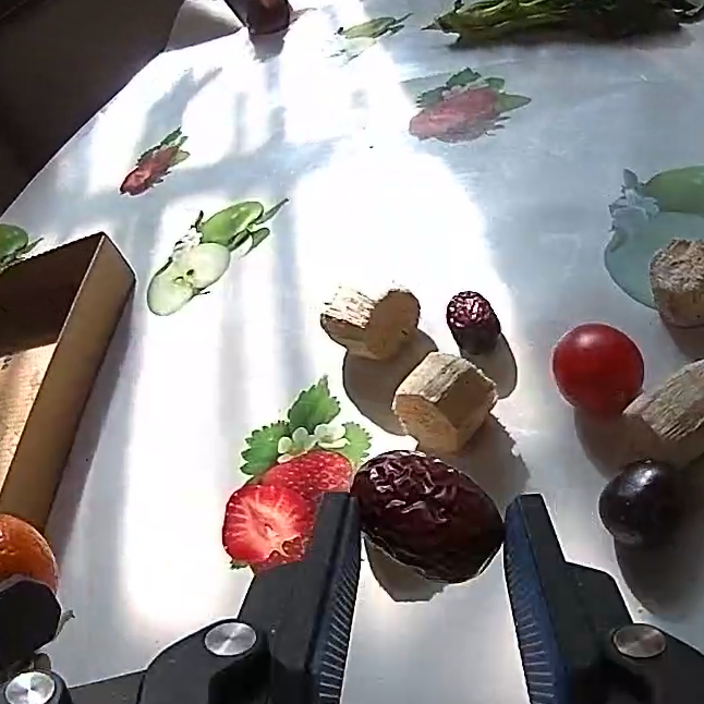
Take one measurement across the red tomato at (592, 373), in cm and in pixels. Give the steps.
Real size: about 3.0 cm
Opposite edges: (566, 401), (629, 337)
Apparent size = sqrt((629 - 566)^2 + (401 - 337)^2) = 90 px
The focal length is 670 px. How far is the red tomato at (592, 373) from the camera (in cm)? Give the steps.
Depth = focal length * real size / apparent size = 670 * 3.0 / 90 = 22.3 cm
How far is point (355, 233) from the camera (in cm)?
33.9
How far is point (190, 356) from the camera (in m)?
0.32
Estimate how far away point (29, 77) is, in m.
1.67
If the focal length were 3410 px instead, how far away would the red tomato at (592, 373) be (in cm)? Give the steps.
Depth = focal length * real size / apparent size = 3410 * 3.0 / 90 = 113.7 cm
